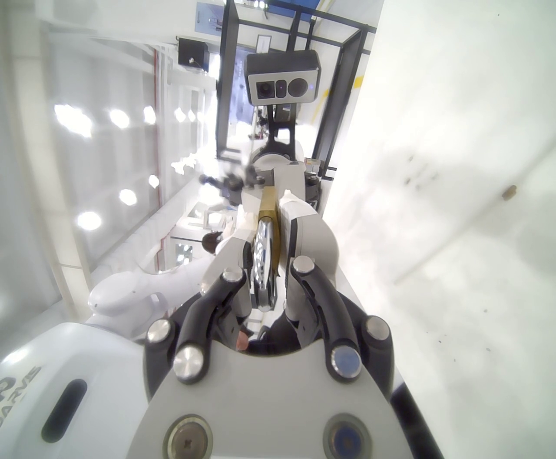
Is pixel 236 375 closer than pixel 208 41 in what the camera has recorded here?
Yes

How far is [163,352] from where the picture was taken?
0.07 metres

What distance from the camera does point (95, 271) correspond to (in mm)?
3679

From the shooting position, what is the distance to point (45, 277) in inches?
115.41

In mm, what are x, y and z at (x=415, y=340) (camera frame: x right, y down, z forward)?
(176, 148, 245)

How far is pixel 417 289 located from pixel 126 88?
5.59 m

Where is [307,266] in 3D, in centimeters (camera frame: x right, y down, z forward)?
(1.5, 1.9, 8.9)

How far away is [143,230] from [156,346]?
18.621ft

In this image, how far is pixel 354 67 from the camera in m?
1.17

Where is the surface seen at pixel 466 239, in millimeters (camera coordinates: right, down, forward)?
(199, 19, 202)

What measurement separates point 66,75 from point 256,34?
3.60m

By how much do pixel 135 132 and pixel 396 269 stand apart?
18.239ft

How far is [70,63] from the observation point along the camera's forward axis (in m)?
2.86

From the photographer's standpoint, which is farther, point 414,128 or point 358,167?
point 358,167

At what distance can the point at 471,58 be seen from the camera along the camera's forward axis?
8.32 inches

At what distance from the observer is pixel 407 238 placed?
286 millimetres

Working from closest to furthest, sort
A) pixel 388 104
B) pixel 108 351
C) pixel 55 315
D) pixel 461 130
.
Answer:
pixel 461 130 < pixel 108 351 < pixel 388 104 < pixel 55 315

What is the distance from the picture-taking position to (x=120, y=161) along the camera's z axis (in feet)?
13.49

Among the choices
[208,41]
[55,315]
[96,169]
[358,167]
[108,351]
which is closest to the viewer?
[108,351]

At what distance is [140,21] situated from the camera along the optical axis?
3.57m

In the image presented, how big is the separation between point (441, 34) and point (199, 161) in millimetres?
6593

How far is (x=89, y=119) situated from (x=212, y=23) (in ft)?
9.96

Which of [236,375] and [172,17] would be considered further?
[172,17]
